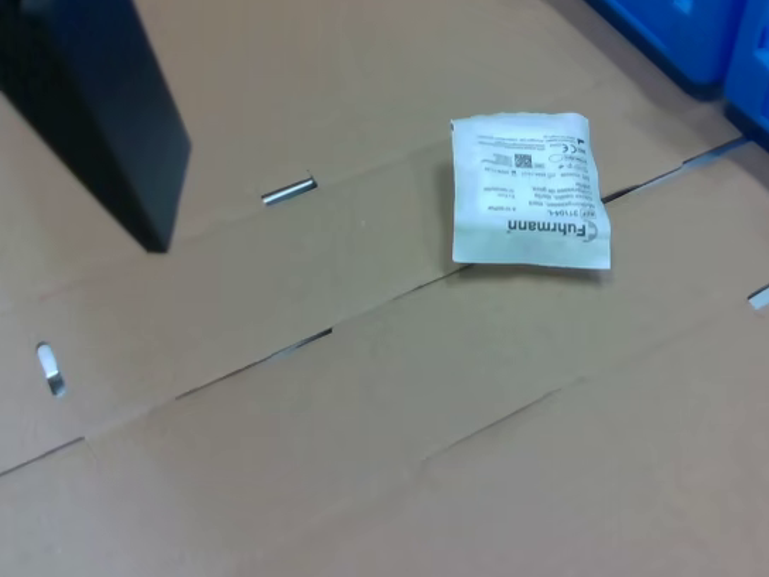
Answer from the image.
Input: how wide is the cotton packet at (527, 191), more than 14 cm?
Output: No.
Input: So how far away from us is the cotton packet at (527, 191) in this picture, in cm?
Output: 40.0
